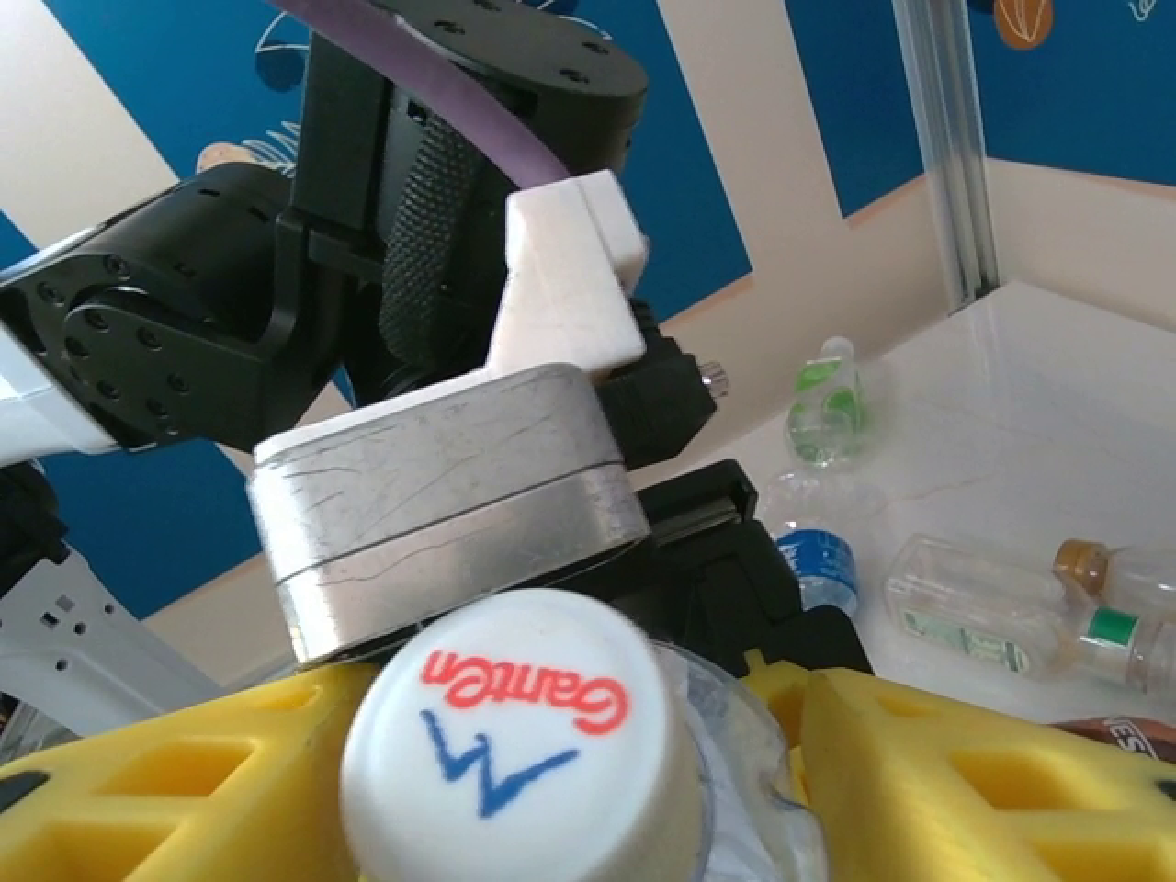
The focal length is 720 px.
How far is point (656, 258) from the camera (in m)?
0.701
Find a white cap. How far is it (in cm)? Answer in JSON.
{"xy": [520, 752], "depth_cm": 6.2}
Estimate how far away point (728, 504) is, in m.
0.153
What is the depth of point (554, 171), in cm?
10.8
